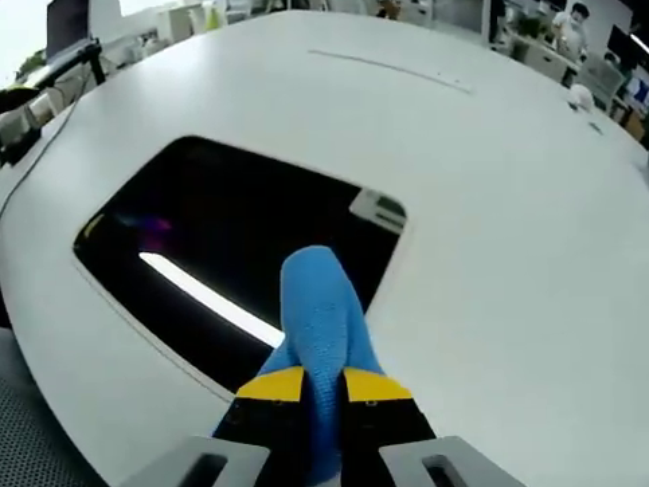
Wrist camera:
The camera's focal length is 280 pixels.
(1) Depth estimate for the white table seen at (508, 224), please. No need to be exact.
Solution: 20 cm.
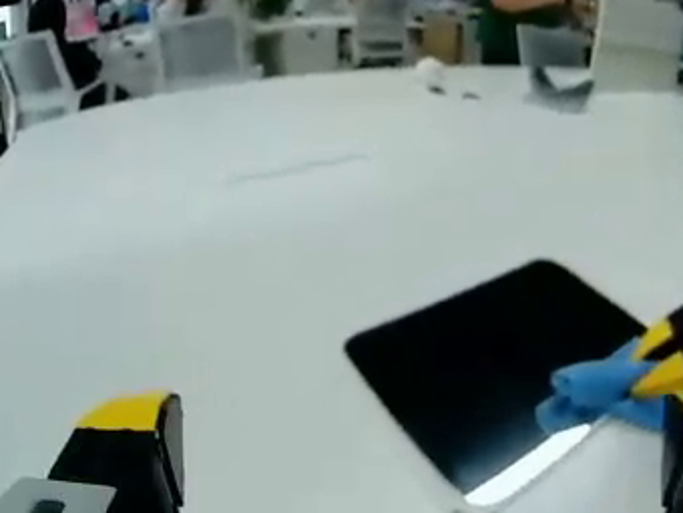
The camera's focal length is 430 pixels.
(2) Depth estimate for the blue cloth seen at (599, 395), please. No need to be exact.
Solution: 23 cm.
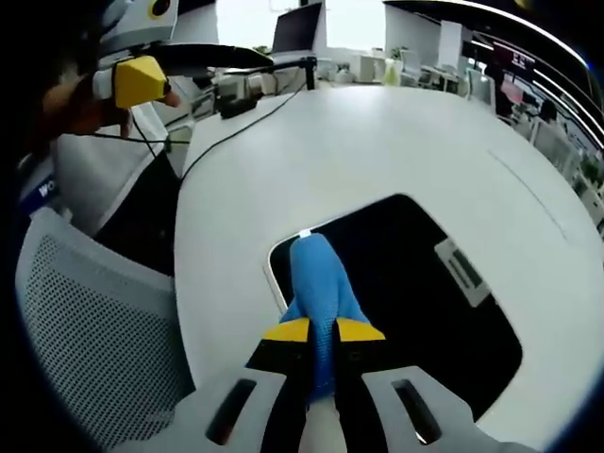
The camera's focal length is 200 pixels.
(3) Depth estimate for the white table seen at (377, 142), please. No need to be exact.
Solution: 28 cm.
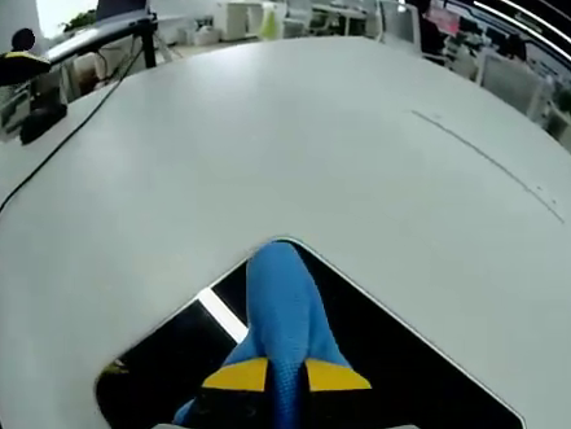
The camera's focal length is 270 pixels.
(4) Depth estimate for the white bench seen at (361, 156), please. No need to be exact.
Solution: 26 cm.
